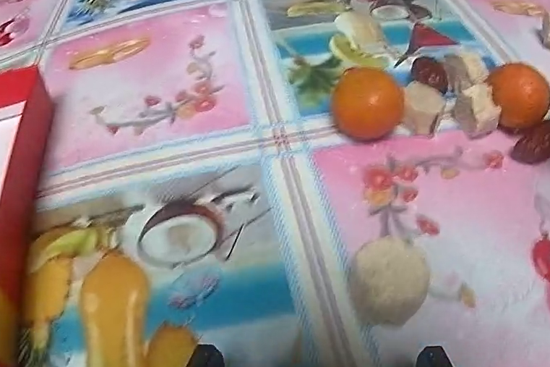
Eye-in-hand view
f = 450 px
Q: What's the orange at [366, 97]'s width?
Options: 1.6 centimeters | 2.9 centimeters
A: 2.9 centimeters
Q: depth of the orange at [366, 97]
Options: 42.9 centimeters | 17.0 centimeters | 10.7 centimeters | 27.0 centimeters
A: 17.0 centimeters
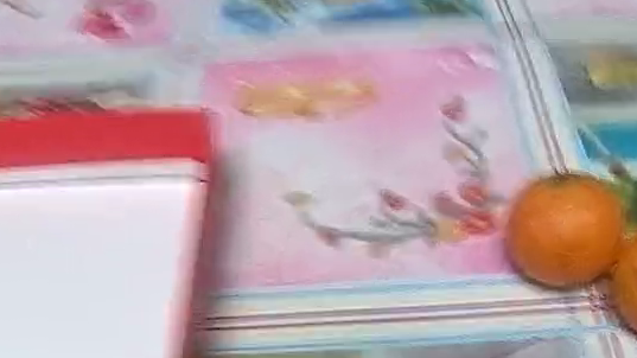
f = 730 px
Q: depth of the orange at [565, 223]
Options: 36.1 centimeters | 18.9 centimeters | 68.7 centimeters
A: 18.9 centimeters
